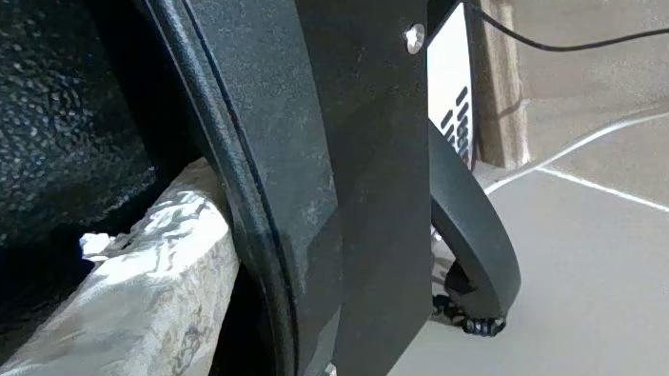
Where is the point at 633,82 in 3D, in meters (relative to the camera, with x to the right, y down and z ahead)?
(0.210, -0.075, 0.408)

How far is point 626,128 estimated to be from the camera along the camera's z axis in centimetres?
44.5

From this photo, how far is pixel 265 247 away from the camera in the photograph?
4.48 inches

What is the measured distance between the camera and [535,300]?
19.19 inches

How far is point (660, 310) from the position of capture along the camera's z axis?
445mm

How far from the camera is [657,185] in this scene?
1.546ft

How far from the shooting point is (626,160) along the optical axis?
1.545 ft

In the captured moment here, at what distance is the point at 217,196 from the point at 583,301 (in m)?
0.431

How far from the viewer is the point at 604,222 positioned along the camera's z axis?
500mm

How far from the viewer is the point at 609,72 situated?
0.413 metres

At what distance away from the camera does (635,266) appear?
47.0 cm

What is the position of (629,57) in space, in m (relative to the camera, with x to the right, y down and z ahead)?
(0.200, -0.089, 0.393)

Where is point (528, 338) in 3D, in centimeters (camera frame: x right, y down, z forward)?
(15.4, 12.0, 47.1)
